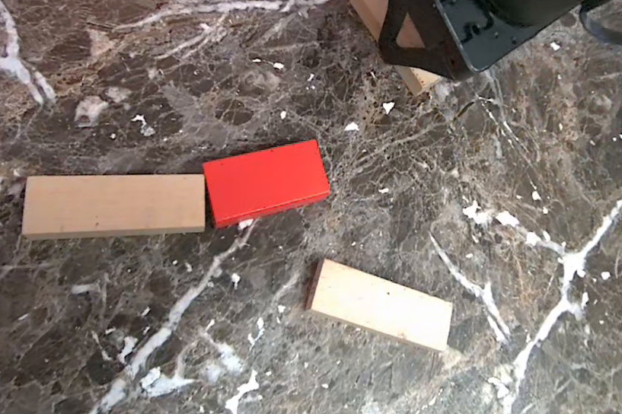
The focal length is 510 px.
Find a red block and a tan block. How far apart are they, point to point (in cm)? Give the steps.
Red block: at (265, 183), depth ≈ 26.3 cm
Tan block: at (115, 205), depth ≈ 23.6 cm
Difference across the image ≈ 6.4 cm
Depth difference = 26.3 - 23.6 = 2.7 cm
Distance = sqrt(difference across the image^2 + depth difference^2) = sqrt(6.4^2 + 2.7^2) = 6.9 cm
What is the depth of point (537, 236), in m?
0.327
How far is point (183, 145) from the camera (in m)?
0.269
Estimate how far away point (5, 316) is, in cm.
22.1
